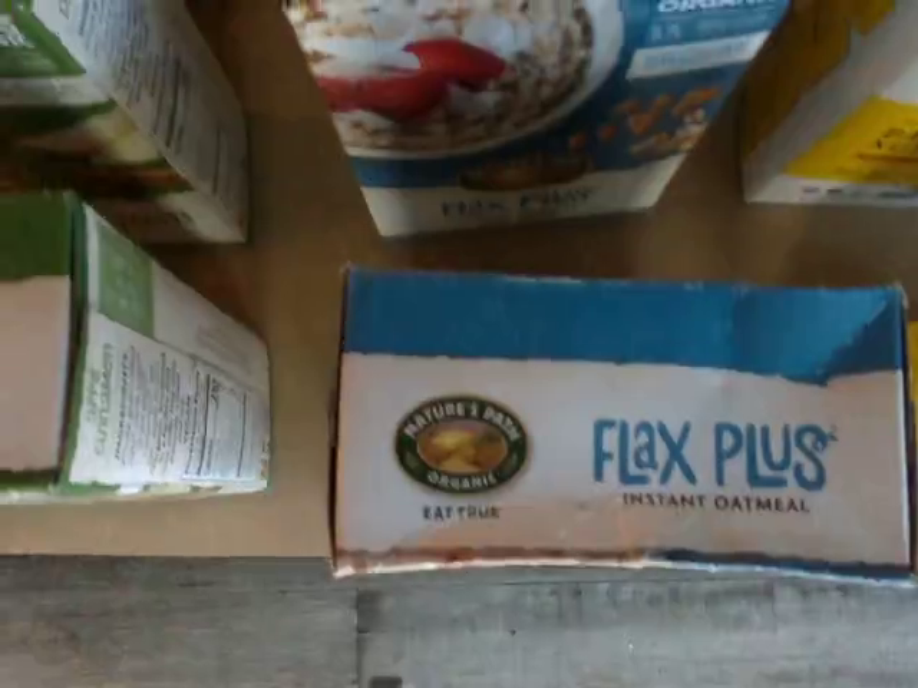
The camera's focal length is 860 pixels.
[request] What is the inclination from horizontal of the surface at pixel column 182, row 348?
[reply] 89°
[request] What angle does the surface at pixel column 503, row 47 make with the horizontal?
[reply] 87°
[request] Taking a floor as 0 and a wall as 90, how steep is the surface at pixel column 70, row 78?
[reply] 87°
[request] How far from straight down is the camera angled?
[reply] 7°
